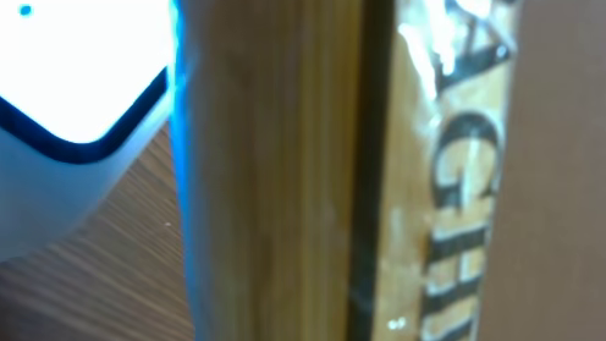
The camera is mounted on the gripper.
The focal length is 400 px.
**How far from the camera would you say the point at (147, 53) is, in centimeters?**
Somewhere near 13.4 centimeters.

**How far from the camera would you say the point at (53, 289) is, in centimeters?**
Somewhere near 16.6 centimeters.

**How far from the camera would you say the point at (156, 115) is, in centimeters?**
Somewhere near 14.0 centimeters.

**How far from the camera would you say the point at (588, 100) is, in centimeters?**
Somewhere near 22.2 centimeters.

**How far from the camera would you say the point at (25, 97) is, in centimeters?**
Somewhere near 10.9 centimeters.

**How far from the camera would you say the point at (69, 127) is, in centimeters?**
Somewhere near 11.8 centimeters.

